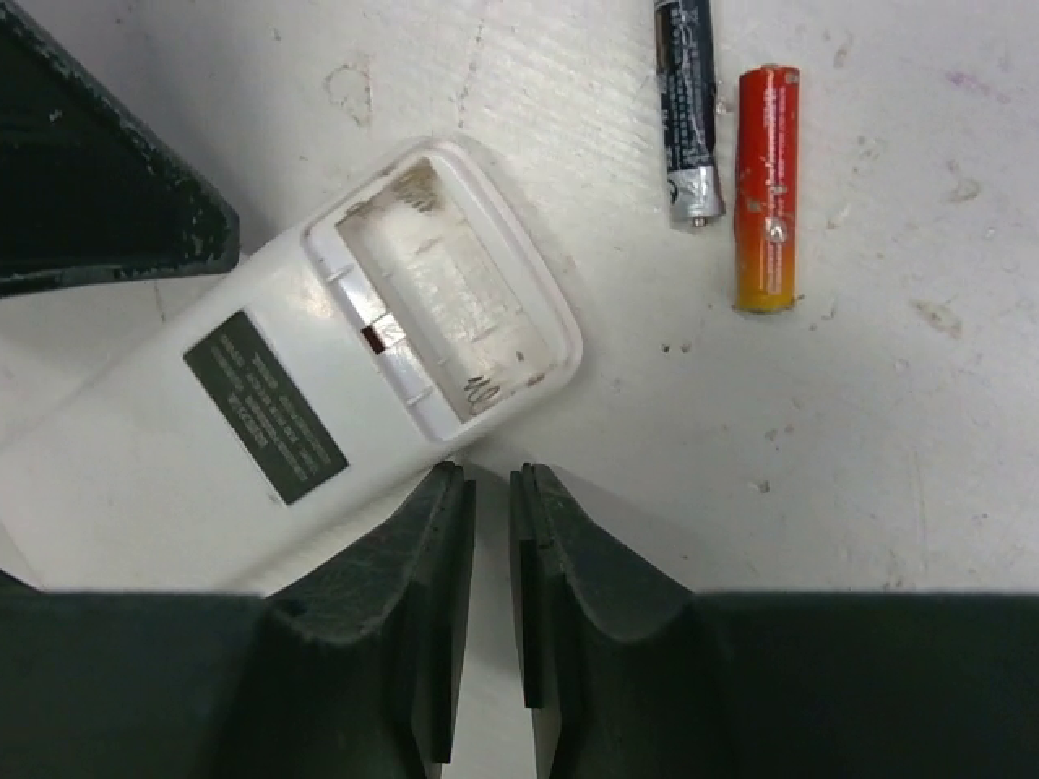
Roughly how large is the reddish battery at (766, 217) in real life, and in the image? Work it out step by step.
True size: about 4.2 cm
Edge pixels: (765, 312), (769, 65)
Size in the image = sqrt((769 - 765)^2 + (312 - 65)^2) = 247 px
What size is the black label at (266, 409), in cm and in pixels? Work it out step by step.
True size: about 3.6 cm
Edge pixels: (213, 333), (317, 484)
Size in the image = sqrt((317 - 213)^2 + (484 - 333)^2) = 183 px
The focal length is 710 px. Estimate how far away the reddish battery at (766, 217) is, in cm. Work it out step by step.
Distance from the camera = focal length * true size / size in the image = 710 * 4.2 / 247 = 12.1 cm
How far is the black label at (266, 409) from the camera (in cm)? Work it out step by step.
Distance from the camera = focal length * true size / size in the image = 710 * 3.6 / 183 = 14.0 cm
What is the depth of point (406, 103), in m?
0.141
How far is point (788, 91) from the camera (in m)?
0.120
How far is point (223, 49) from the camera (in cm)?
14.5
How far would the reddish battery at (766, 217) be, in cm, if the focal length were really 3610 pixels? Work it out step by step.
Distance from the camera = focal length * true size / size in the image = 3610 * 4.2 / 247 = 61.4 cm
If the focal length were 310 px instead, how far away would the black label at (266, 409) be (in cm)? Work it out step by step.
Distance from the camera = focal length * true size / size in the image = 310 * 3.6 / 183 = 6.1 cm
